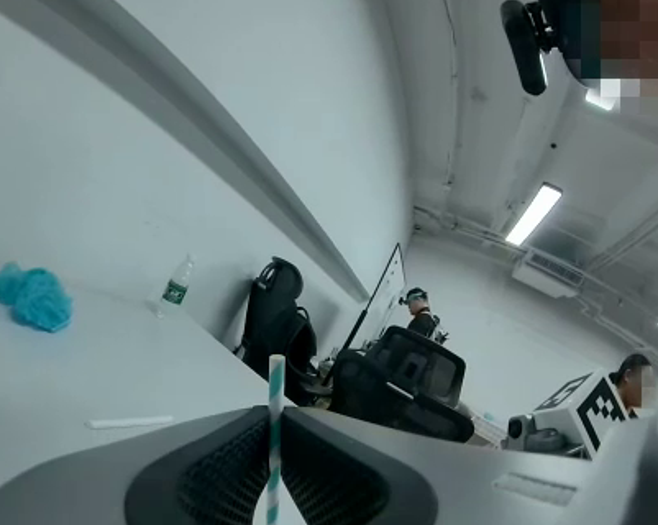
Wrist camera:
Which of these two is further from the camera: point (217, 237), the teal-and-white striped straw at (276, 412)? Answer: It's point (217, 237).
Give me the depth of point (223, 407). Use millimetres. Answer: Its depth is about 402 mm.
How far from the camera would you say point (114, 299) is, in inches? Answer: 21.8 in from the camera.
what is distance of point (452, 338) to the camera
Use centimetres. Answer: The depth is 397.1 cm.
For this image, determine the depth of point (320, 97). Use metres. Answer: About 1.226 m.
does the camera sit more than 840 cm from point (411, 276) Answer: no
